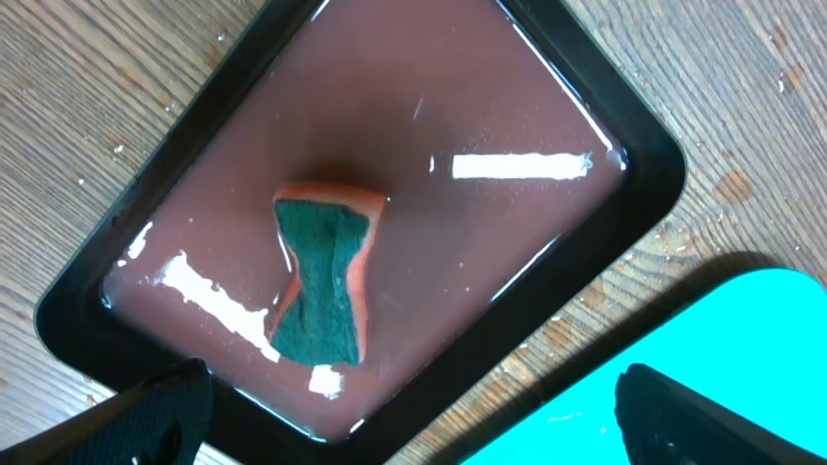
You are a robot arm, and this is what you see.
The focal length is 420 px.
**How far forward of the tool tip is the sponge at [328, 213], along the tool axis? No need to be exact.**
4 inches

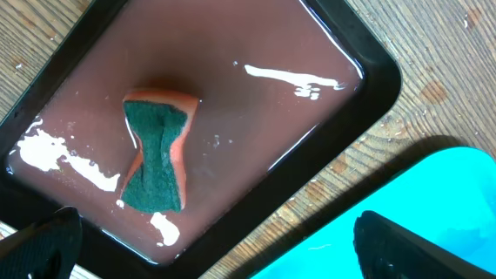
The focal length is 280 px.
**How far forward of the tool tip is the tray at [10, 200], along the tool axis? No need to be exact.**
4 inches

